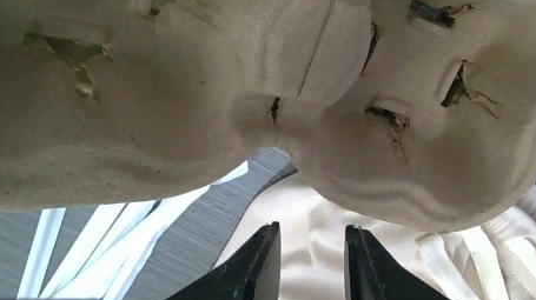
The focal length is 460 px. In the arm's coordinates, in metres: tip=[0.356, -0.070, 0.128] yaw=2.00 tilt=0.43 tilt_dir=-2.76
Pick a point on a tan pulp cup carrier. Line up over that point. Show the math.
Tan pulp cup carrier: pixel (418, 54)
Where the gripper would land: (313, 201)
Offset right in the picture ≈ 0.044 m
Offset up in the picture ≈ 0.047 m
Picture right, in the arm's axes = (cos(yaw), sin(yaw)) = (cos(2.00), sin(2.00)) = (-0.416, 0.909)
Picture up, in the arm's axes = (-sin(yaw), cos(yaw)) = (-0.909, -0.416)
Move = offset right × picture right + offset up × picture up = 0.044 × (-0.416, 0.909) + 0.047 × (-0.909, -0.416) = (-0.061, 0.020) m
Target = tip + move = (0.356, -0.070) + (-0.061, 0.020) = (0.295, -0.050) m
Distance to move = √((-0.061)² + 0.020²) = 0.064 m
Lined up already (within 0.02 m)? 0.064 ≥ 0.02, so no
